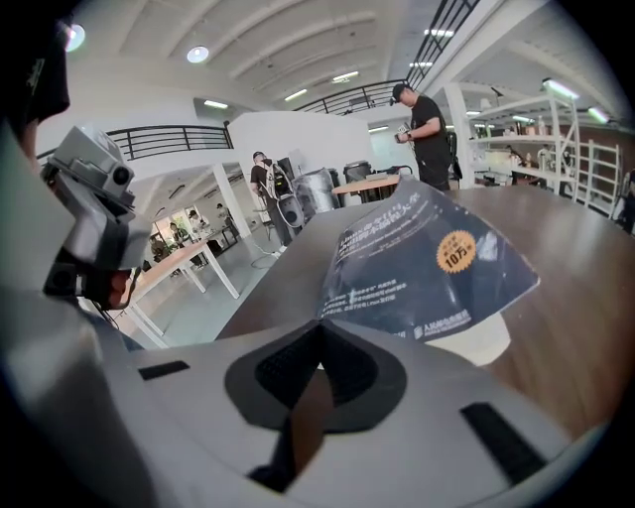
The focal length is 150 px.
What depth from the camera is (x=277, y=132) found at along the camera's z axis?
3.348m

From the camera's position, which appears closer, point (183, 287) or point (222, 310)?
point (222, 310)

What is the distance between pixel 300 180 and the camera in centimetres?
246.1

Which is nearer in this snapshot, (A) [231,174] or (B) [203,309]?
(B) [203,309]

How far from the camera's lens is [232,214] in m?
4.100

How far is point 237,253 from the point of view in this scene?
316.8 centimetres

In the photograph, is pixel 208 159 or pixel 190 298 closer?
pixel 190 298

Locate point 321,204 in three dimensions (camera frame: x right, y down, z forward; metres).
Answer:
(0.040, -0.774, 2.567)

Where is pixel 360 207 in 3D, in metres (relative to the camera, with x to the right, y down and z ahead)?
(0.172, -0.171, 0.601)

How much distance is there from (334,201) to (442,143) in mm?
1866

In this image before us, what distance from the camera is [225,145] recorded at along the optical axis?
12.748ft

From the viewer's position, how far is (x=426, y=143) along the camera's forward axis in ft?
3.481

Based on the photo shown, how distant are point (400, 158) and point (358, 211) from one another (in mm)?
6043

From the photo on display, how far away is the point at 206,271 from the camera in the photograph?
113.34 inches

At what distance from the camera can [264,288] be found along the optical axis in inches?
11.58

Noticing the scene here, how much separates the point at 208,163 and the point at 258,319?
488.8 cm

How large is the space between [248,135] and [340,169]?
3.018 meters

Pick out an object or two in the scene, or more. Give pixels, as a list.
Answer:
- book (426, 263)
